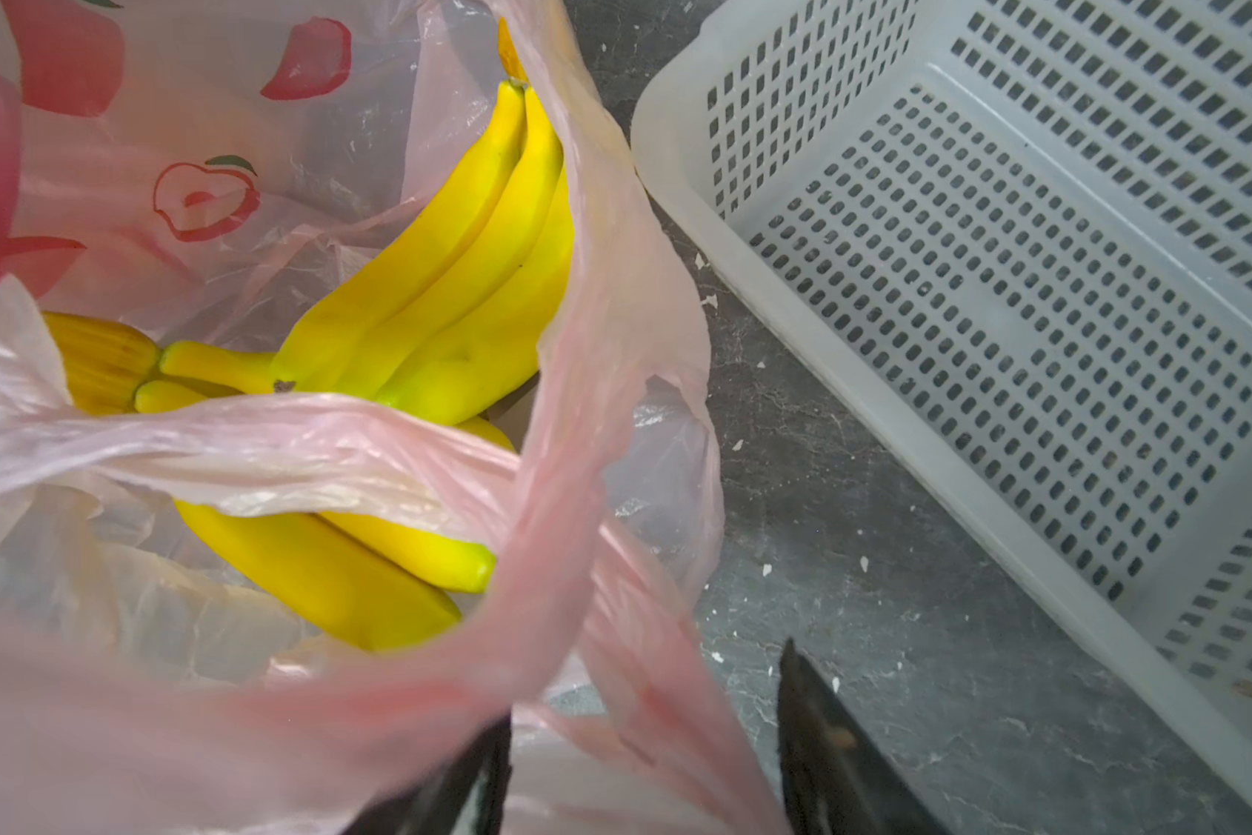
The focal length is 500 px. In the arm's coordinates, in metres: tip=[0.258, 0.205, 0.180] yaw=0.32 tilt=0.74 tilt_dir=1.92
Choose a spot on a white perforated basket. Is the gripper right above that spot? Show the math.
White perforated basket: at (1044, 292)
Going straight down, the gripper lands at: (661, 589)
Gap right in the image ≈ 0.222 m
Gap up in the image ≈ 0.154 m
Image right, in the arm's axes = (cos(yaw), sin(yaw)) = (cos(0.32), sin(0.32)) = (0.949, 0.315)
Image up, in the arm's axes = (-sin(yaw), cos(yaw)) = (-0.315, 0.949)
Move = gap right × image right + gap up × image up = 0.222 × (0.949, 0.315) + 0.154 × (-0.315, 0.949) = (0.162, 0.216) m
New position = tip + move = (0.258, 0.205) + (0.162, 0.216) = (0.420, 0.421) m
Length of the move = √(0.162² + 0.216²) = 0.270 m
Lined up (within 0.02 m)? 0.270 ≥ 0.02, so no
